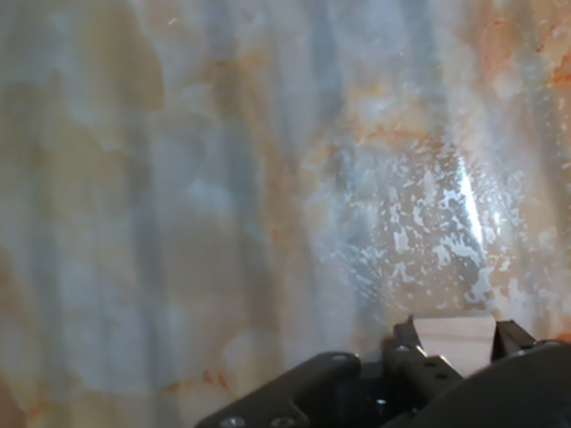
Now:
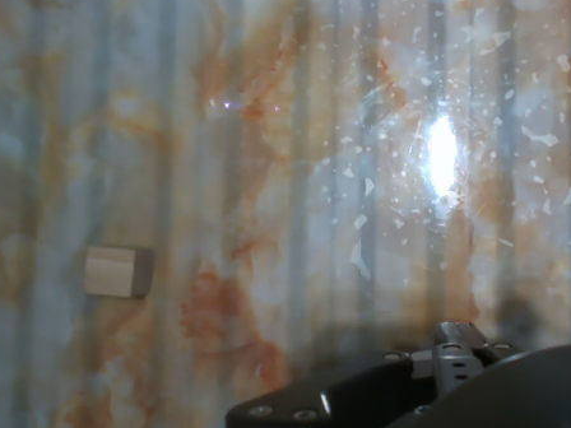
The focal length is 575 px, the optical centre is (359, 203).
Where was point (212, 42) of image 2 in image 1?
out of view
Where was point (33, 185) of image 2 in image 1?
[258, 249]
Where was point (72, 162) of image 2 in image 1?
[310, 203]
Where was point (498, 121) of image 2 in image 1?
out of view
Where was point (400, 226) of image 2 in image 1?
out of view
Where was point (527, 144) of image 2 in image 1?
out of view
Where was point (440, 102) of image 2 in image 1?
out of view
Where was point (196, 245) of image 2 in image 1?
[533, 292]
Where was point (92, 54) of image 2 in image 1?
[307, 42]
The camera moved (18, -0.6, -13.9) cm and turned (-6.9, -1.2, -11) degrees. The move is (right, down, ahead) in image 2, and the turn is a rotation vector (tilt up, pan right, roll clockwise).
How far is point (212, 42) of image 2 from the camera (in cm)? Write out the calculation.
Match in image 1: out of view, so can't triangulate
Depth by eye ≈ 38.8 cm
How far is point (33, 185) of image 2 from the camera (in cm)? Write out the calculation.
Match in image 1: (258, 249)
Lens distortion: small
Corrected for the turn = (258, 249) rotated by (6.9, 1.2, 11) degrees = (270, 161)
Shift in x = 270 - 33 = 237 px
Pixels from centre = 270 - 359 = -89 px
Depth = (focal length * move right - pixels from centre * move ahead) / shift = (575 * 18 - (-89) * (-13.9)) / 237 = (10350 - 1237.1) / 237 = 9112.9 / 237 = 38.5 cm
